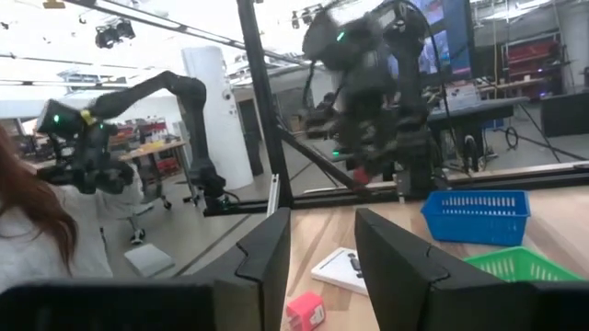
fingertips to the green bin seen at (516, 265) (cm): right: 23.0, down: 15.7, forward: 16.8
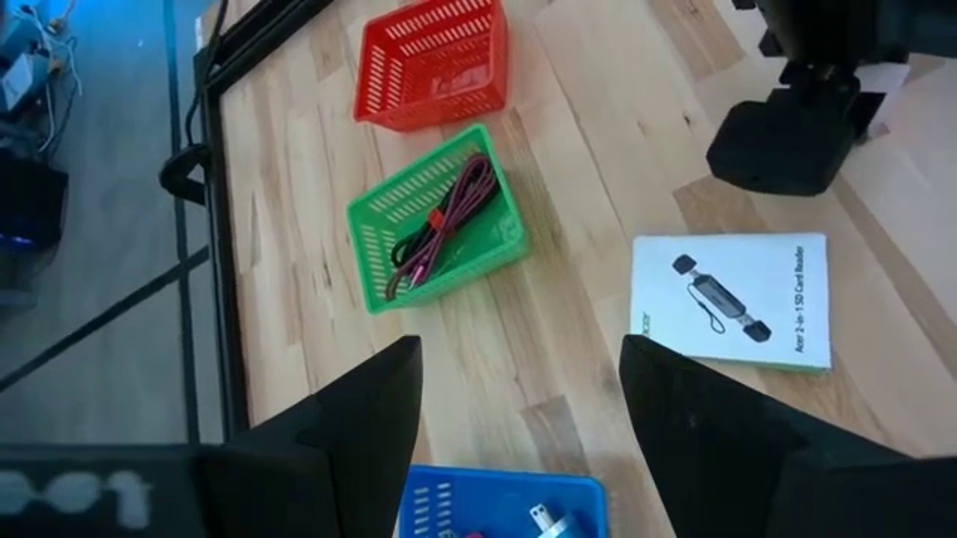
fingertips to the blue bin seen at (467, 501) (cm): left: 2.3, down: 24.6, forward: 20.3
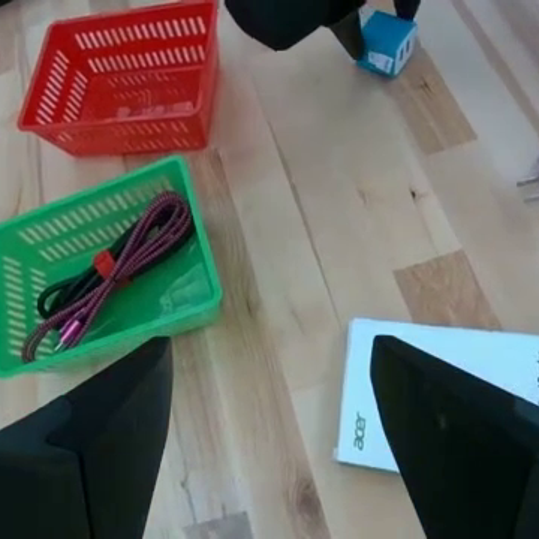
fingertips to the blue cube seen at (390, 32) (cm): right: 10.4, up: 10.2, forward: 29.8
